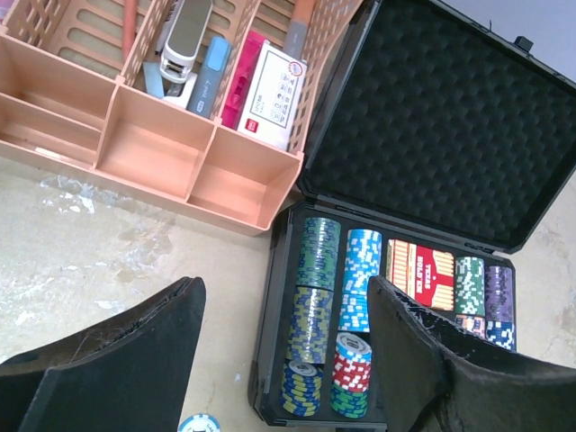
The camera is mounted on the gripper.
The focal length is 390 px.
In the photo, the case near 457,126 is found to the right of the gripper.
Along the tool axis, the case near 457,126 sits beyond the tool tip by 11in.
